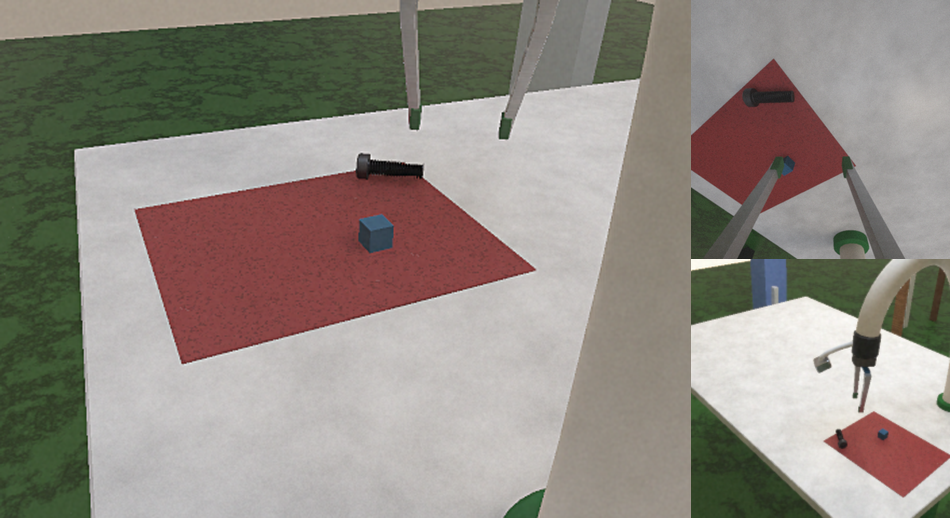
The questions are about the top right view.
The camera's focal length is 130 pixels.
Input: Taking 30 centimetres as the threshold, is the block at x=788, y=165 beyond it from the camera?
Options: Yes | No
Output: No
Input: Judging from the image, how far is the block at x=788, y=165 from the bolt at x=766, y=97?
Options: 12 centimetres | 6 centimetres
Output: 12 centimetres
Input: need distance the spot at pixel x=712, y=131 to the spot at pixel x=828, y=81
Options: 4 centimetres | 12 centimetres | 20 centimetres | 7 centimetres
Output: 20 centimetres
Input: How distant is the spot at pixel x=855, y=76 from the spot at pixel x=838, y=180?
Options: 35 centimetres | 19 centimetres
Output: 19 centimetres
Input: What's the depth to the bolt at x=766, y=97?
Options: 17 centimetres | 31 centimetres
Output: 17 centimetres
Input: Depth to the spot at pixel x=828, y=81, please.
Options: 37 centimetres | 18 centimetres | 75 centimetres
Output: 18 centimetres
Input: I need to know which of the spot at pixel x=838, y=180 and the spot at pixel x=855, y=76 is farther from the camera.
Options: the spot at pixel x=855, y=76 | the spot at pixel x=838, y=180
Output: the spot at pixel x=838, y=180
Input: What's the z-distance of the spot at pixel x=697, y=126 from the camera?
Options: 10 centimetres | 22 centimetres
Output: 22 centimetres
